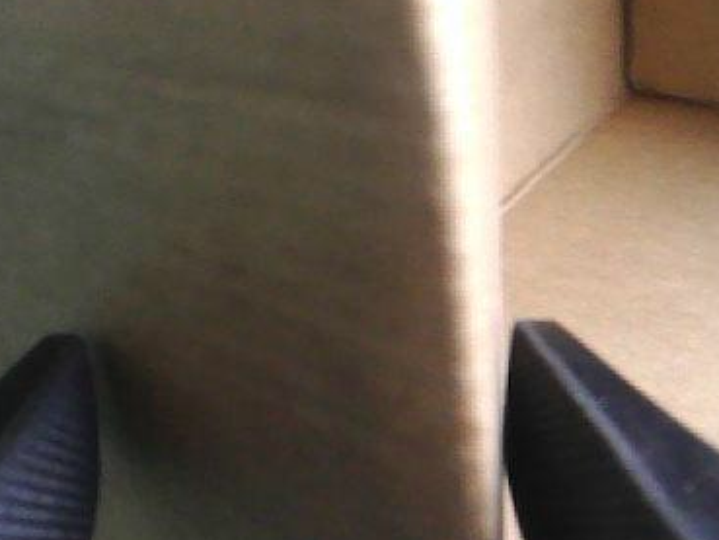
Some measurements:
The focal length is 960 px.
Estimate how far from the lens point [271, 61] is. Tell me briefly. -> From the lens, point [271, 61] is about 8.0 cm away.
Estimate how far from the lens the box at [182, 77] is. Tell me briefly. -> From the lens, the box at [182, 77] is about 8.8 cm away.
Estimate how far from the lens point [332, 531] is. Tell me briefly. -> From the lens, point [332, 531] is about 11.4 cm away.
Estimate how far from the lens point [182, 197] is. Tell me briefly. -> From the lens, point [182, 197] is about 9.8 cm away.
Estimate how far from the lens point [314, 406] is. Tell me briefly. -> From the lens, point [314, 406] is about 10.3 cm away.
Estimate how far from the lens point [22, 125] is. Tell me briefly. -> From the lens, point [22, 125] is about 11.1 cm away.
